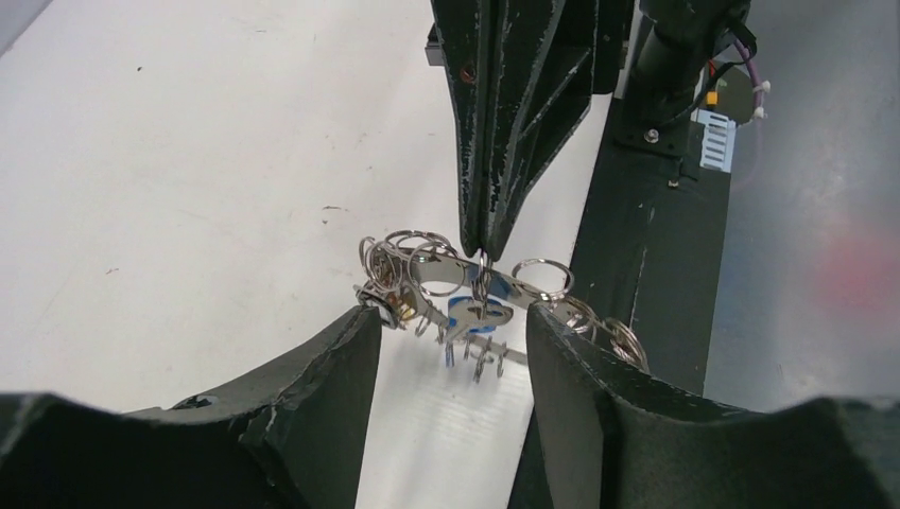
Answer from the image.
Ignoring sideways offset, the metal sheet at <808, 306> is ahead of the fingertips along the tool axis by 14.1 cm.
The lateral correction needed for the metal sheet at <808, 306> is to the right.
